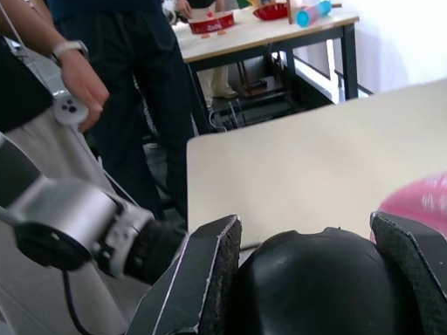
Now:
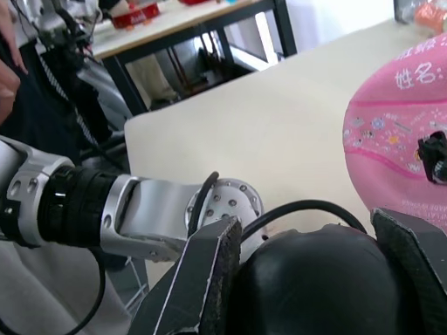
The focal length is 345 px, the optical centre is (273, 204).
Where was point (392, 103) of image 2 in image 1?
[417, 215]
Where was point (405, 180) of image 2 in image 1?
hidden
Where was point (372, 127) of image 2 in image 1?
hidden
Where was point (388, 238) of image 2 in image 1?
on the gripper
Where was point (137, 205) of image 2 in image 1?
hidden
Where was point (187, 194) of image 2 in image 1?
hidden
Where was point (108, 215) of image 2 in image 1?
hidden
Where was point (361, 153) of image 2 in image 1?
hidden
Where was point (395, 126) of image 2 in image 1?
hidden
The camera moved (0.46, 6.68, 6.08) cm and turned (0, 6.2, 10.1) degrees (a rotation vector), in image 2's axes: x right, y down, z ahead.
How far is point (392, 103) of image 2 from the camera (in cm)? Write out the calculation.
In image 1: (417, 215)
Lens distortion: small
Corrected for the turn = (417, 215) rotated by (0, -6.2, -10.1) degrees = (375, 193)
Parallax in y = 193 - 103 = 90 px
Pixels from centre = 193 - 204 = -11 px
Depth = (focal length * move down - pixels from centre * move ahead) / parallax = (345 * 6.68 - (-11) * 6.08) / 90 = (2304.6 - (-66.88)) / 90 = 2371.48 / 90 = 26.3 cm
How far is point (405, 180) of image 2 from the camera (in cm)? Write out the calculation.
In image 1: hidden, so can't triangulate
Estimated depth ~ 23.3 cm
